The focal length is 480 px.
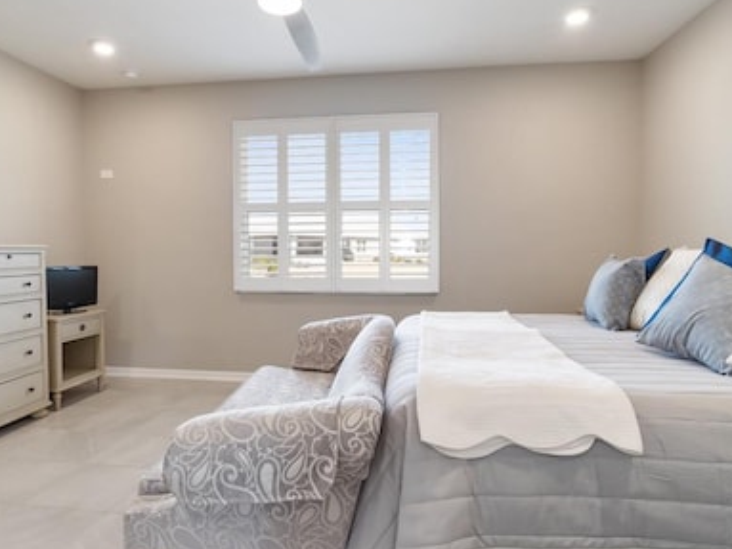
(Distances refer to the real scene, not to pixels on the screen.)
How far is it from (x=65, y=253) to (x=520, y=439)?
4.09 m

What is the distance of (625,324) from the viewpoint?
101 inches

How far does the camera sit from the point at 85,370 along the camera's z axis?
3.91 meters

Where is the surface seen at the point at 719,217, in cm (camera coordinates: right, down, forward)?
(208, -35, 292)

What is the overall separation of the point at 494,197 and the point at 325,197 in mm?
1361

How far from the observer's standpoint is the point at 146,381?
13.4 ft

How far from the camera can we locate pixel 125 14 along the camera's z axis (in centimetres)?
273

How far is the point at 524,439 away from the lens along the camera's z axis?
4.07 ft

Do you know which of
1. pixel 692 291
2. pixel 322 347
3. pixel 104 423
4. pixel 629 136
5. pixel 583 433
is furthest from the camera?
pixel 629 136

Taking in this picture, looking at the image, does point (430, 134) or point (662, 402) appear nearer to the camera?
point (662, 402)

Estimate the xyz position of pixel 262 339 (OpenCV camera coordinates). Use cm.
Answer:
(-89, 54, 409)

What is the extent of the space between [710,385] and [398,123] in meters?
2.97

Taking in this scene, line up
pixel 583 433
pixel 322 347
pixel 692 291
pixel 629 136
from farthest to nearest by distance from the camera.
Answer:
pixel 629 136 → pixel 322 347 → pixel 692 291 → pixel 583 433

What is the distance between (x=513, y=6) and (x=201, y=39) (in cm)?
201

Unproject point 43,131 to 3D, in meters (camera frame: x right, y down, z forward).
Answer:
(-2.62, -1.17, 3.68)

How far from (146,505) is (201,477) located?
0.30m

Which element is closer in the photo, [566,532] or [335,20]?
[566,532]

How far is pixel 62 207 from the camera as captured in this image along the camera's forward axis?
392 cm

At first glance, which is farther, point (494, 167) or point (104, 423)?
point (494, 167)

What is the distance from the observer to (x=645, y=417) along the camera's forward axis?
4.21 ft

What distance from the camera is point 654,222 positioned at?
3.61 metres

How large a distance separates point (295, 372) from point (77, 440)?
1482 millimetres

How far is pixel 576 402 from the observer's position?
128 centimetres
